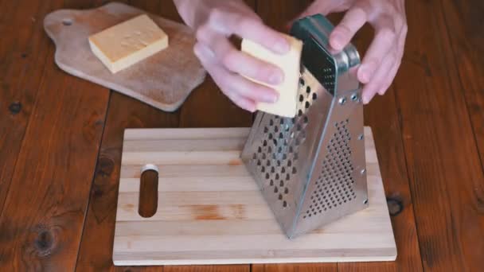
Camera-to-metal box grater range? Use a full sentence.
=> The z-distance from the camera to the metal box grater is 82.4 centimetres.
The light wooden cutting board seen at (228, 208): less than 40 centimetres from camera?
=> No
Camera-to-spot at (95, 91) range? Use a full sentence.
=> The distance between the lens and the spot at (95, 91) is 104.2 centimetres.
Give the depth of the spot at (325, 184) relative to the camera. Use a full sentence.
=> The camera sees the spot at (325, 184) at a depth of 86.5 centimetres.
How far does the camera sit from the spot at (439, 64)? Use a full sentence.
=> From the lens, the spot at (439, 64) is about 107.4 centimetres away.
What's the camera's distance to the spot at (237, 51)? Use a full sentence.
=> The spot at (237, 51) has a depth from the camera of 80.0 centimetres.
